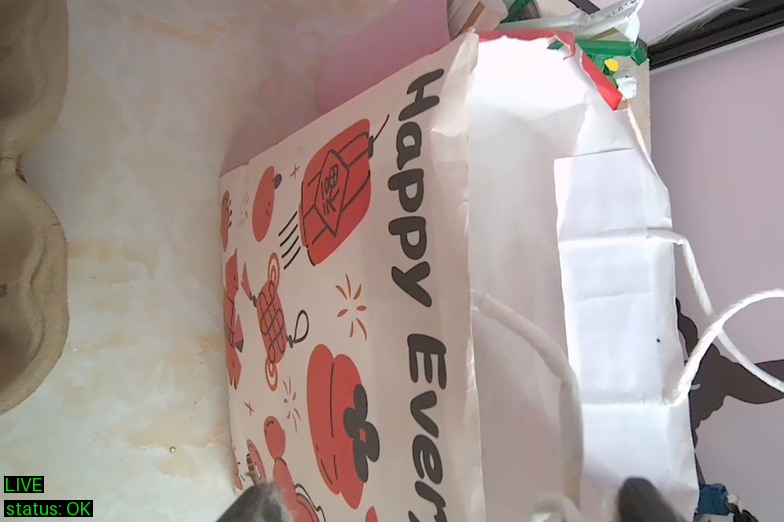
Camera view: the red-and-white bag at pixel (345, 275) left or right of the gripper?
left

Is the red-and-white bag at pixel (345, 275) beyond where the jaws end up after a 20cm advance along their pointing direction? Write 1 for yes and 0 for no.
0

